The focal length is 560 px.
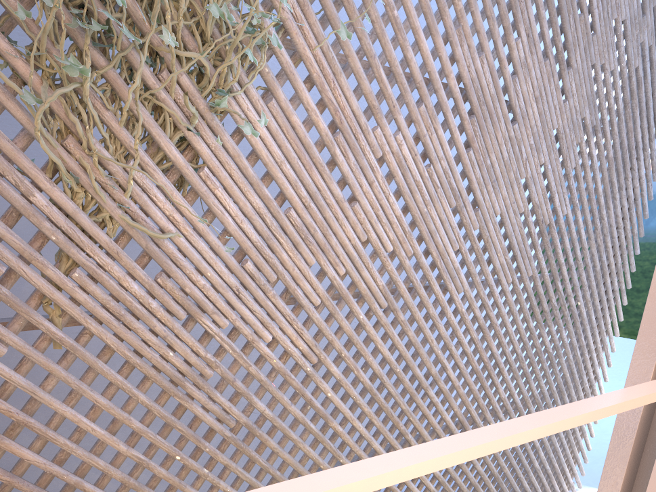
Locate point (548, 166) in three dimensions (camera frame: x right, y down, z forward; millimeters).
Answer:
(1093, -357, 3125)

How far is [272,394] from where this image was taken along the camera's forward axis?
6.59ft

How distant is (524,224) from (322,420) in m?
1.79

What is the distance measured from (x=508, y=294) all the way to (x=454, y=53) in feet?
3.69

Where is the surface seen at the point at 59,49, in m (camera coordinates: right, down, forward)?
(-0.62, -0.42, 1.56)

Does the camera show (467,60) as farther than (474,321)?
No

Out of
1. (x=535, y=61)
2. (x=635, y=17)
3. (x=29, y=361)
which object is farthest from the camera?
(x=635, y=17)

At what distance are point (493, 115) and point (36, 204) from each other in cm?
194

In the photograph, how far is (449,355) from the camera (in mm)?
2856

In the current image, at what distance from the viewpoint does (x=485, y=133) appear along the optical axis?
273 centimetres

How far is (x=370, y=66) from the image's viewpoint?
89.3 inches

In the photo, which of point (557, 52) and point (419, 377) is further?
point (557, 52)

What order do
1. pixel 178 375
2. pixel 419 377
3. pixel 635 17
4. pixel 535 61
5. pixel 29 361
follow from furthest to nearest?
pixel 635 17 > pixel 535 61 > pixel 419 377 > pixel 178 375 > pixel 29 361

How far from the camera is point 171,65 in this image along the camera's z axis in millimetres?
1714

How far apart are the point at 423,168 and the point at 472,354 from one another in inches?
38.2

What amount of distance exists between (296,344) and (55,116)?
0.98 m

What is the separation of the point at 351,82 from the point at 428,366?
1.89 meters

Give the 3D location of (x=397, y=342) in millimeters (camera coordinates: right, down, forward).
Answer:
(301, 394, 2455)

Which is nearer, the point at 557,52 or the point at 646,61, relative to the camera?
the point at 557,52

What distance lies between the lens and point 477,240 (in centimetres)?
278

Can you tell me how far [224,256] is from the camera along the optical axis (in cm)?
186

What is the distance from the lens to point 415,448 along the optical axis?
0.87ft

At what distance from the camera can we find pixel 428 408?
2.77 meters
